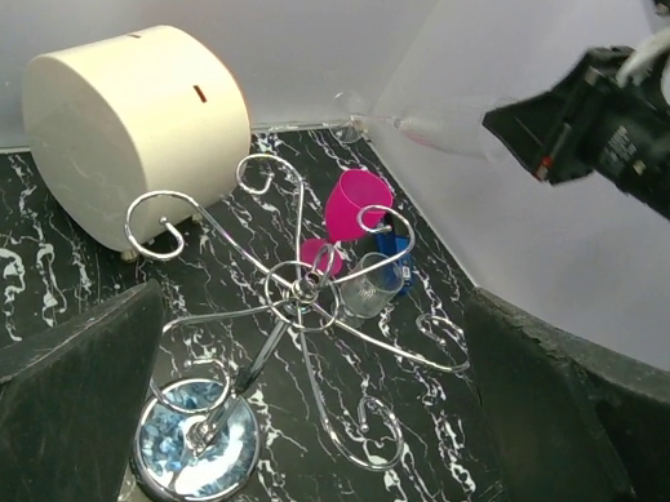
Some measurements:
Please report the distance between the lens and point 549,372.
Roughly 96 mm.
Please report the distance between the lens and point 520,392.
Roughly 110 mm.
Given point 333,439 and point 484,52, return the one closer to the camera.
Point 333,439.
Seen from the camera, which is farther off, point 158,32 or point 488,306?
Point 158,32.
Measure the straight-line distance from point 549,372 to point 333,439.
Roughly 578 mm.
